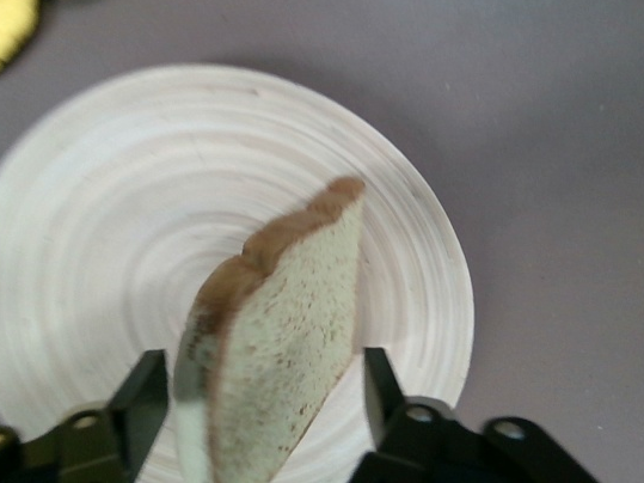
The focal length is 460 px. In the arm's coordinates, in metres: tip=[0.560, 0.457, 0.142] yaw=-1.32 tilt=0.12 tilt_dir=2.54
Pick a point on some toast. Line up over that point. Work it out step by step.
Toast: at (275, 340)
Going straight down, the gripper lands at: (265, 366)
Gap right in the picture ≈ 0.004 m
Gap up in the picture ≈ 0.012 m
Picture right, in the arm's axes = (cos(yaw), sin(yaw)) = (cos(-1.32), sin(-1.32)) = (0.248, -0.969)
Picture up, in the arm's axes = (-sin(yaw), cos(yaw)) = (0.969, 0.248)
Move = gap right × picture right + gap up × picture up = 0.004 × (0.248, -0.969) + 0.012 × (0.969, 0.248) = (0.013, -0.001) m
Goal = tip + move = (0.560, 0.457) + (0.013, -0.001) = (0.573, 0.456) m
Length of the move = √(0.013² + (-0.001)²) = 0.013 m
Lined up already (within 0.02 m)? 0.013 < 0.02, so yes
